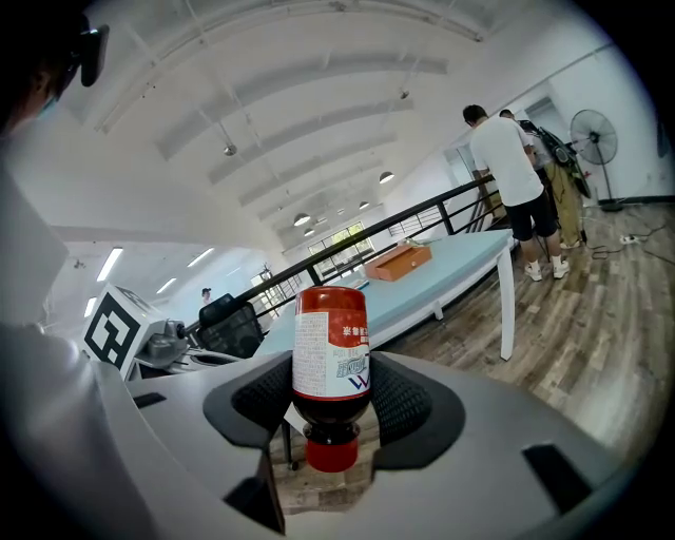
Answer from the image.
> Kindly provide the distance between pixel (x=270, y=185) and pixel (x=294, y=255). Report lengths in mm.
2743 millimetres or so.
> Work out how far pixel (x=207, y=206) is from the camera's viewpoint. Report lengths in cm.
It's roughly 263.5 centimetres from the lens.
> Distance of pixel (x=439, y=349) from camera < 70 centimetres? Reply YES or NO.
NO
